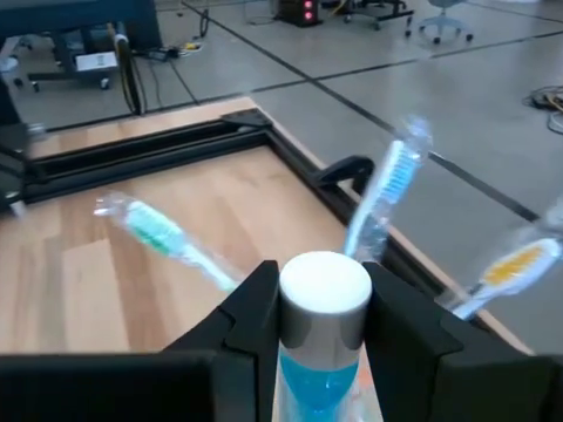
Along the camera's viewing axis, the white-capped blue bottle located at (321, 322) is 3.4 inches out.
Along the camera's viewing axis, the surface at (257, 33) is 169.5 inches out.
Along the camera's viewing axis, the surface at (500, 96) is 111.3 inches out.
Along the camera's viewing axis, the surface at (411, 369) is 2.7 inches out.
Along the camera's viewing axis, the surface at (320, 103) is 108.7 inches out.
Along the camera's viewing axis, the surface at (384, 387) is 3.2 inches out.
